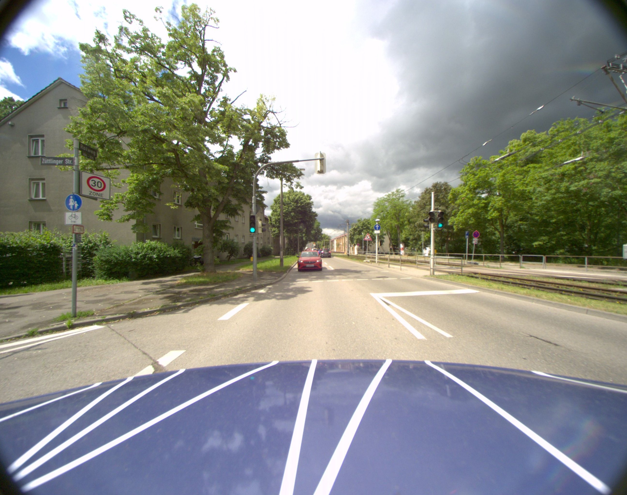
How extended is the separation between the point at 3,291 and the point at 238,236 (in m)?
20.7

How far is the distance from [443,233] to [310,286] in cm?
3281

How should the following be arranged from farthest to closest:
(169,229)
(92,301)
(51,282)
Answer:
(169,229) > (51,282) > (92,301)

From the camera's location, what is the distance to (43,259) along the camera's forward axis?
9.94m

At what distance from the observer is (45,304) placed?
6.96 m

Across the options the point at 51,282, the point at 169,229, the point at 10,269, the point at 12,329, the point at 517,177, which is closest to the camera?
the point at 12,329

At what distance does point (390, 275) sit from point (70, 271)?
1738cm

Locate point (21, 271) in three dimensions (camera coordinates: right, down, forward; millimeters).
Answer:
(-12334, 903, 9268)

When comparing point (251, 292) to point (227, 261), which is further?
point (227, 261)

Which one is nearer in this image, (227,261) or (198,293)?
(198,293)

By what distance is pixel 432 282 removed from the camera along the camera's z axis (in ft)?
30.5

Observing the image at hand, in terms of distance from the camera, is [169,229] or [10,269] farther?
[169,229]

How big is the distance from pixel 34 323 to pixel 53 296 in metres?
3.66

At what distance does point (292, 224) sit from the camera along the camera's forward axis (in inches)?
1748

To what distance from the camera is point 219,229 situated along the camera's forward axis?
11.9 metres

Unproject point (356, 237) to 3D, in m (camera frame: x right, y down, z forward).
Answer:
(14.00, -4.05, 73.42)

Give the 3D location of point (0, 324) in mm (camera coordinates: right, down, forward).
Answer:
(-7620, 1807, 5338)

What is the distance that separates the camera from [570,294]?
6.94 meters

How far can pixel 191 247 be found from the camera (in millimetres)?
15800

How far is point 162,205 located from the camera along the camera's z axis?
51.9 ft

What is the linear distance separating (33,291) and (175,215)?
9610 mm

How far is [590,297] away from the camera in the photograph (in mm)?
6455

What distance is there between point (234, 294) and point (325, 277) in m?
5.20
